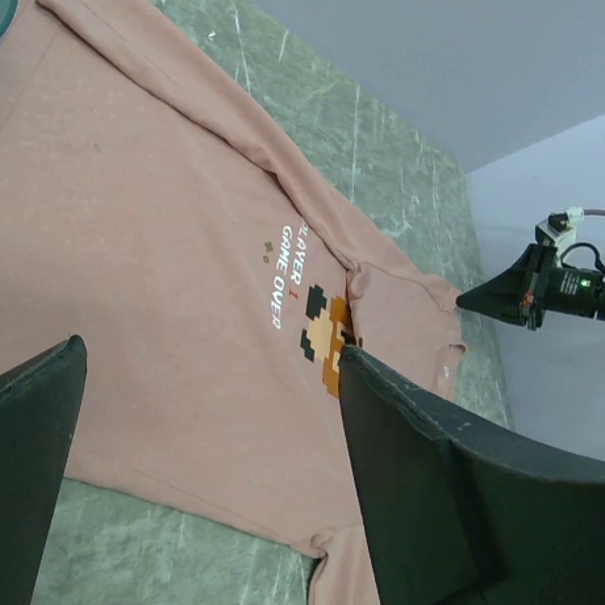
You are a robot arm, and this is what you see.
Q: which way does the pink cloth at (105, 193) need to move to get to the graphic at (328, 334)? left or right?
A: Right
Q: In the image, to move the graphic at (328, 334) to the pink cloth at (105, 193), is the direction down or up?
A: Up
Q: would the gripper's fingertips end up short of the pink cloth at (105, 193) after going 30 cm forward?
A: No
